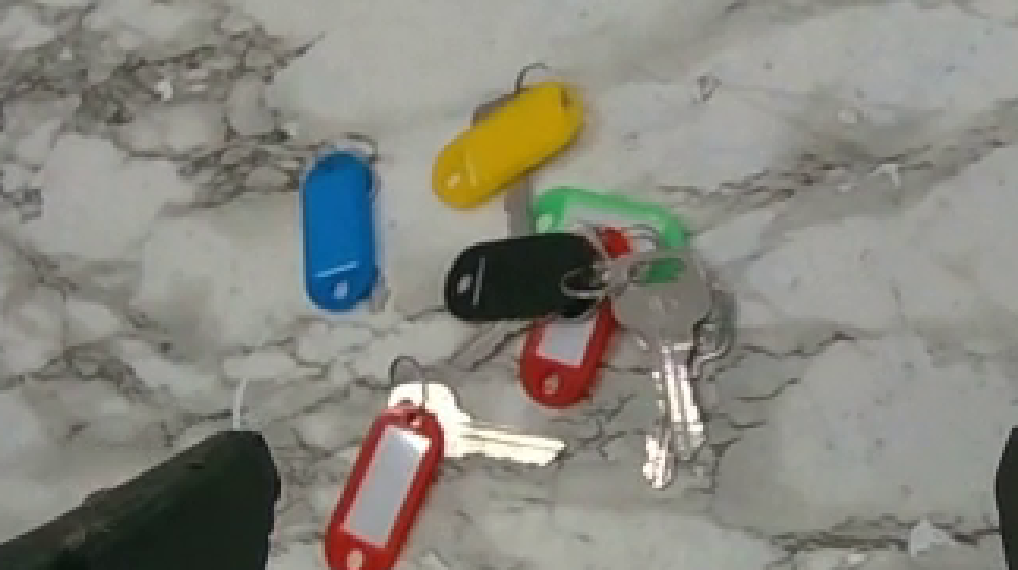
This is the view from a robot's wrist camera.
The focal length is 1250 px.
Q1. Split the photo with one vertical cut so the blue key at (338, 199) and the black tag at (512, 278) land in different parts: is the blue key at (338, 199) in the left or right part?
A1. left

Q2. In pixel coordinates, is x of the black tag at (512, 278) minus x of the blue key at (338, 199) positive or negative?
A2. positive

